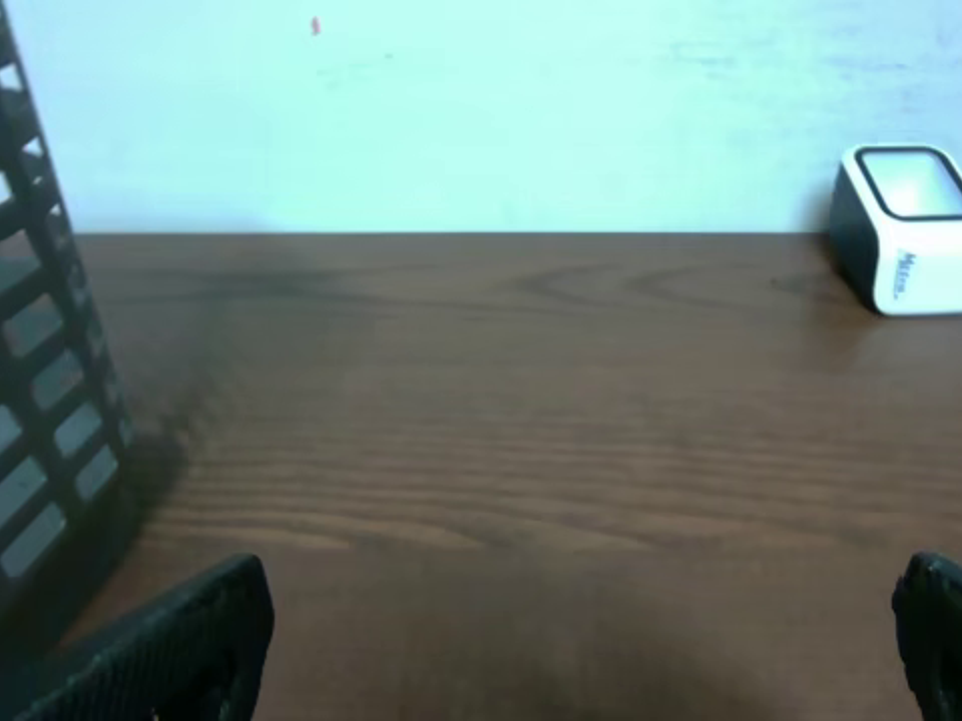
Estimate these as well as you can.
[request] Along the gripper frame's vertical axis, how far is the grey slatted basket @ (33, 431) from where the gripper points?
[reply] 4.8 cm down
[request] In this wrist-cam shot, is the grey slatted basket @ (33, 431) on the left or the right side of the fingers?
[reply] left
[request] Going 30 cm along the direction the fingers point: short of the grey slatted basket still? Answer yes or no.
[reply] no
